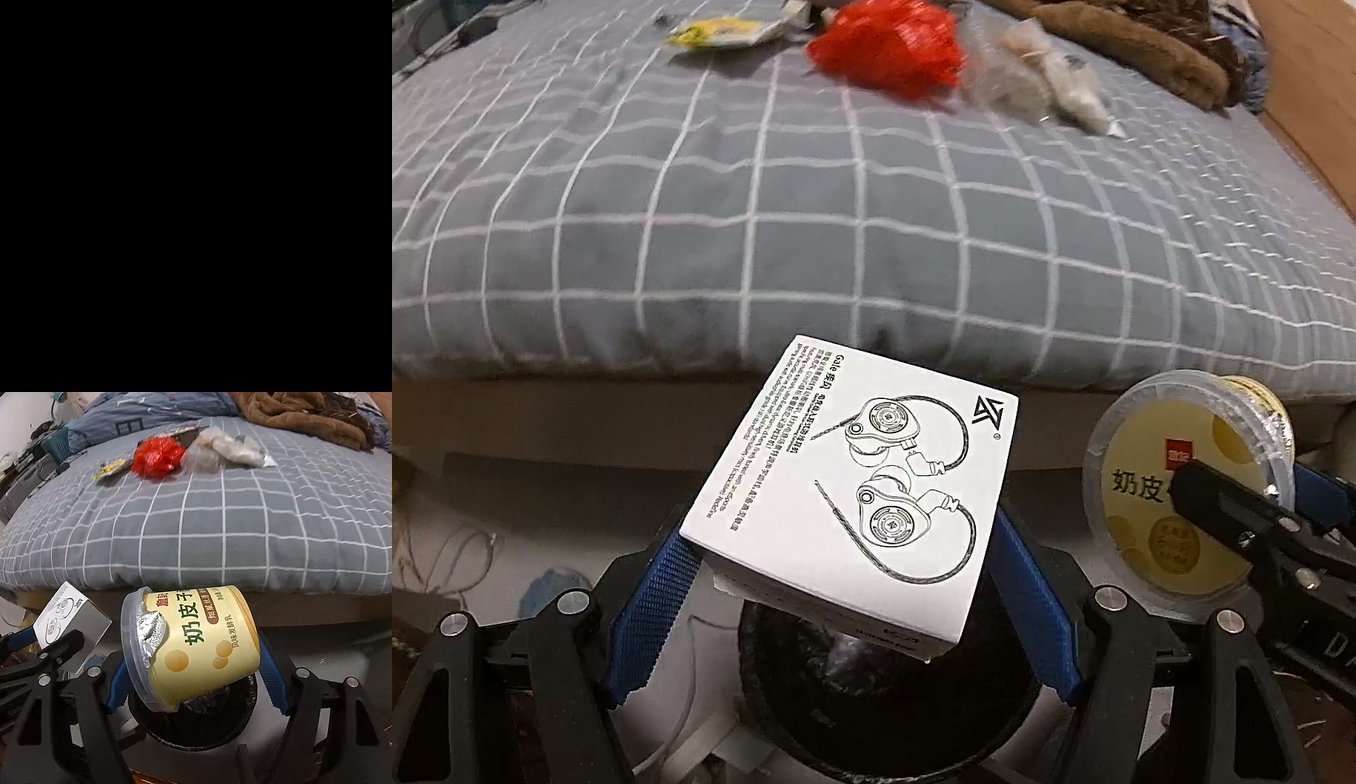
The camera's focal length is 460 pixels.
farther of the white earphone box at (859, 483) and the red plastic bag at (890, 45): red plastic bag
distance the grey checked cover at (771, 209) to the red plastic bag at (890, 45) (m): 0.15
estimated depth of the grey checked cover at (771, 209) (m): 0.19
